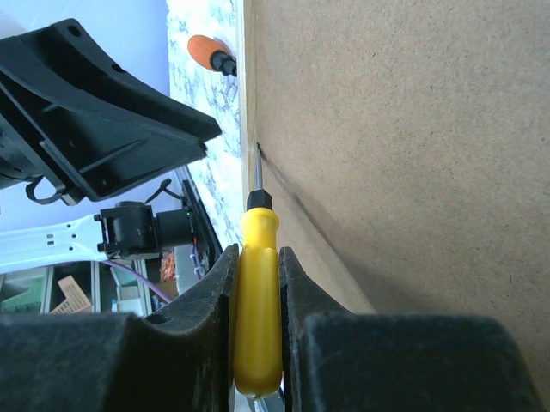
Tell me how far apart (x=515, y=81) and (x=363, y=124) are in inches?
1.98

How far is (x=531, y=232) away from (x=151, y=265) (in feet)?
10.198

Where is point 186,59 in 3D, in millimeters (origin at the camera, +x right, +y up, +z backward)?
(-132, 217, -487)

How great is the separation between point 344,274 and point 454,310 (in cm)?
5.7

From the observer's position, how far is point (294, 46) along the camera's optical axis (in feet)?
0.472

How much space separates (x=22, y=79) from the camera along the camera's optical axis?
0.177 m

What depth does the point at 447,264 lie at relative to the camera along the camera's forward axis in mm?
91

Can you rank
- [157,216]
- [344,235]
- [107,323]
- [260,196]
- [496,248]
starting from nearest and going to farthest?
[107,323] → [496,248] → [344,235] → [260,196] → [157,216]

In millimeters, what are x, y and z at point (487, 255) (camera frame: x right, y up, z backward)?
(49, -11, -79)

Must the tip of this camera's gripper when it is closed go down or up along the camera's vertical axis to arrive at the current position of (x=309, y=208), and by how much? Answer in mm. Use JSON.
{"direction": "up", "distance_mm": 20}

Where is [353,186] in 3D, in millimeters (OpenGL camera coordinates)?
(28, 8, -125)

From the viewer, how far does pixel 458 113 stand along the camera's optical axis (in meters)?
0.078

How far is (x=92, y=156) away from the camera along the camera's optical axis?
213 mm

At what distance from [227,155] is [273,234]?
23.1 centimetres

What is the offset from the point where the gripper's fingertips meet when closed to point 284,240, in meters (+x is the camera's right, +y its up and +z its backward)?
(0.010, 0.000, -0.057)

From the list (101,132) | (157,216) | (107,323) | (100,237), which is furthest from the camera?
(157,216)

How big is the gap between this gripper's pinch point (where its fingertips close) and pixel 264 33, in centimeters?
10.9

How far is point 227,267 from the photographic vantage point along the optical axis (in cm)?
11.4

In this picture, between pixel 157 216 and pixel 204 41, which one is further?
pixel 157 216

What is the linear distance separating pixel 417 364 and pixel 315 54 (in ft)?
0.402

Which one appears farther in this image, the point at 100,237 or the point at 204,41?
the point at 100,237

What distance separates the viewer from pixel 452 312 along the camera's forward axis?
0.093 meters

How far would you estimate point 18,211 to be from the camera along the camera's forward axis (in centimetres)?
71.5

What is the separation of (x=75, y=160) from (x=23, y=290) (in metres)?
3.458

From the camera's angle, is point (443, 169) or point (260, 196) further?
point (260, 196)

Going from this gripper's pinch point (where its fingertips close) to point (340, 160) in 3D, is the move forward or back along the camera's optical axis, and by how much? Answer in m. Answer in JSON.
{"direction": "back", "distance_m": 0.020}

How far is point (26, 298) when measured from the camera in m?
2.846
